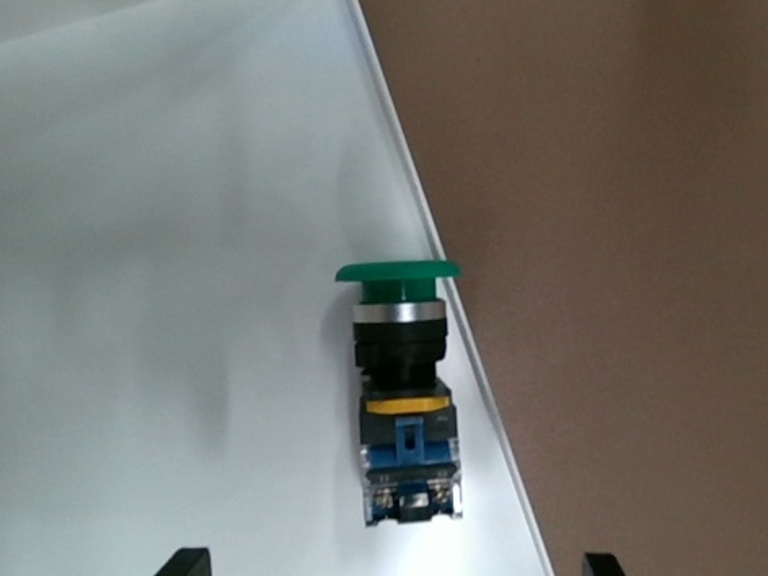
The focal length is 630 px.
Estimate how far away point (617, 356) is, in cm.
29.8
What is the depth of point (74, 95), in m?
0.237
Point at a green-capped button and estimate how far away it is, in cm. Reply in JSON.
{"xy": [401, 385], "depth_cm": 19.2}
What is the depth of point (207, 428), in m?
0.250
